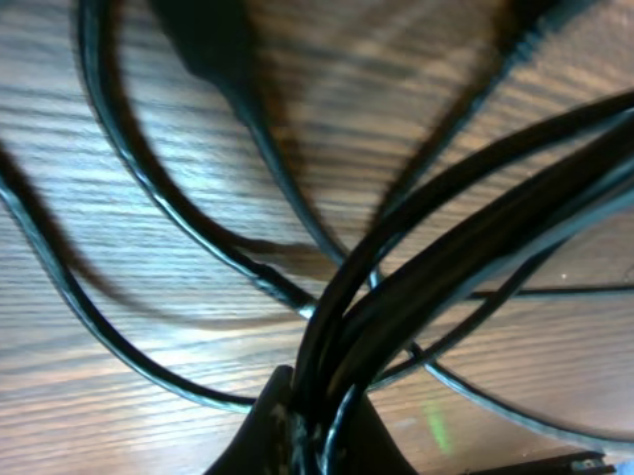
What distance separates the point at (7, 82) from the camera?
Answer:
The point at (7, 82) sits about 0.079 meters away.
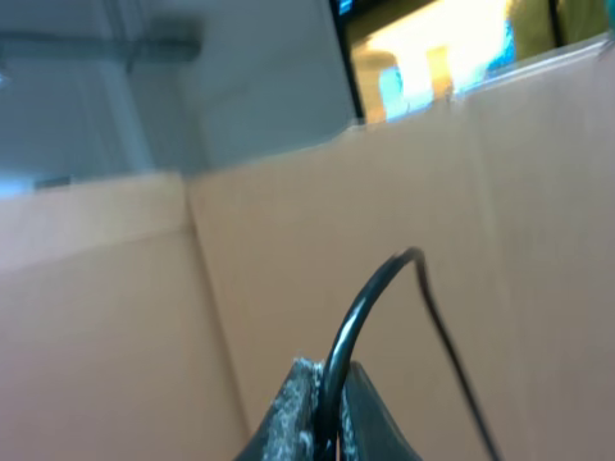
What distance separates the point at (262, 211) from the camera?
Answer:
The point at (262, 211) sits about 0.740 meters away.
